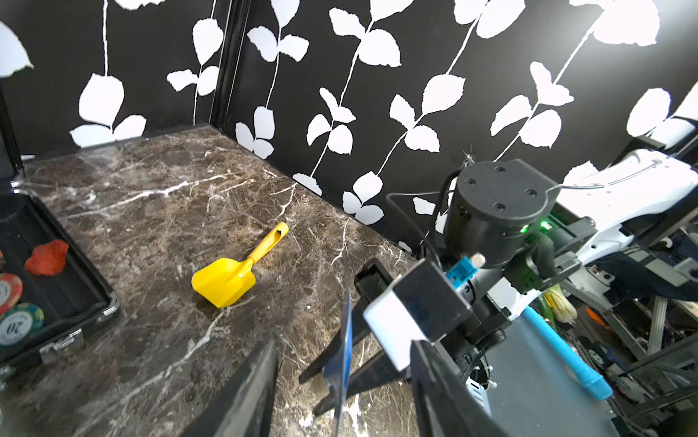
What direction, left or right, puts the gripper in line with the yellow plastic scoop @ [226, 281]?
left

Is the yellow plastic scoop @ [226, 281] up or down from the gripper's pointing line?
down

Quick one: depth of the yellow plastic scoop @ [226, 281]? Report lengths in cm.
36.2

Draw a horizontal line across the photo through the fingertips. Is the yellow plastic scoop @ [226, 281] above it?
yes

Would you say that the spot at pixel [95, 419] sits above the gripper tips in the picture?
no

